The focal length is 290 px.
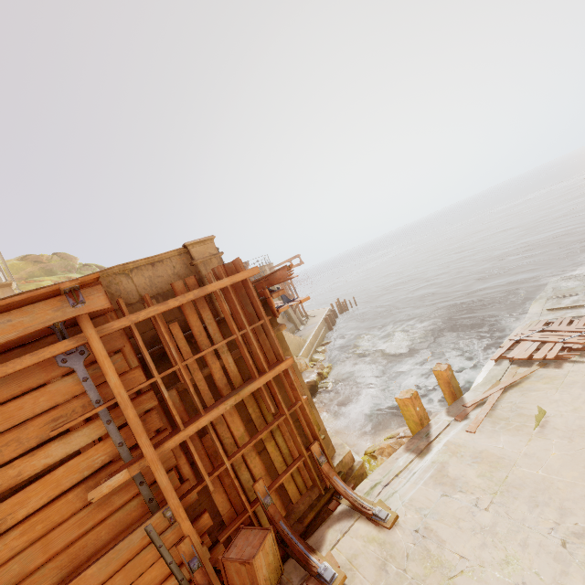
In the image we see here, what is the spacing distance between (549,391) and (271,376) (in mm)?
7134

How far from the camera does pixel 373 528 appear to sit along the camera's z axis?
464 cm

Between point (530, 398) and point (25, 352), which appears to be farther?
point (530, 398)

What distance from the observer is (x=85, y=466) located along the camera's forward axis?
12.4 feet

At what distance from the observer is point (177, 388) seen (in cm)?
464

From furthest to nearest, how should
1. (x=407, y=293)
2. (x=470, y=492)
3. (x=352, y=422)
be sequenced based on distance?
1. (x=407, y=293)
2. (x=352, y=422)
3. (x=470, y=492)

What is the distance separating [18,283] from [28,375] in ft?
99.4

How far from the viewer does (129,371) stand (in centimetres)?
428

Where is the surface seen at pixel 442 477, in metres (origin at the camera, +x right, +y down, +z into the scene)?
(2.74, 3.37, 5.33)

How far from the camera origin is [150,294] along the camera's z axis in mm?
4879

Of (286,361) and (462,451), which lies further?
(462,451)

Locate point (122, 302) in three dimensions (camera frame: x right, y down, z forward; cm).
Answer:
(-246, 14, 424)

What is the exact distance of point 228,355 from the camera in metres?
5.23

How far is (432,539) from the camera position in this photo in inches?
165

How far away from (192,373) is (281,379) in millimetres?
1766

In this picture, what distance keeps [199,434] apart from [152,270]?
2.85m

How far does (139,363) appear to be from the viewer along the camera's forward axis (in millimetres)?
4410

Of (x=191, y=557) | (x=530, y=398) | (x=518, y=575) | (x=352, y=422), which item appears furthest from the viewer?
(x=352, y=422)

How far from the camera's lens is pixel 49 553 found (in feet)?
11.3

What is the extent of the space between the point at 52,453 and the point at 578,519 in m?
6.89

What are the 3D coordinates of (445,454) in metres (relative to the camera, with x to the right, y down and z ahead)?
(3.11, 3.29, 5.94)

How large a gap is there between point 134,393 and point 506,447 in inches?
268

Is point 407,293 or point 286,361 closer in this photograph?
point 286,361
